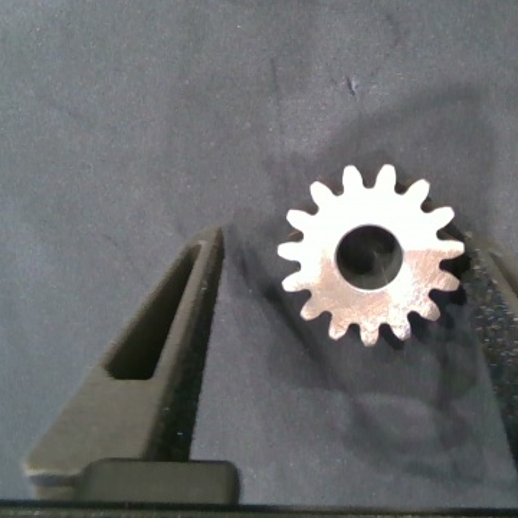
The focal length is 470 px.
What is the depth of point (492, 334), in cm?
10.1
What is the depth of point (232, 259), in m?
0.13
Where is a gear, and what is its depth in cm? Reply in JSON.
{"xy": [370, 251], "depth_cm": 12.8}
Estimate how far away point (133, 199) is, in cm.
13.3
